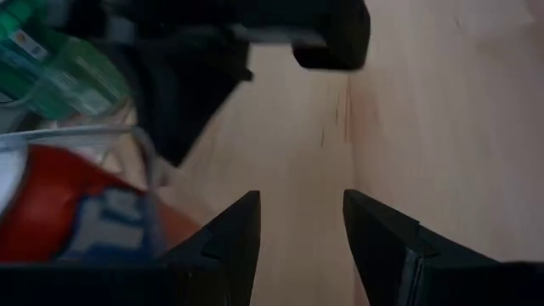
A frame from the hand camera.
Q: Do you think point 320,16 or point 31,76 is closer to the camera?
A: point 320,16
Q: Point 451,178 is less than 0.25 metres from camera, true?
A: yes
Q: Which is the far one, point 82,99 or point 287,176?
A: point 82,99
Q: Using depth, how far is point 451,178 from point 31,76?
A: 0.359 metres
Q: What distance separates point 511,29 from the camera?
A: 0.208 metres
Q: Along the viewing direction, how far away is point 207,161?
A: 0.235 metres
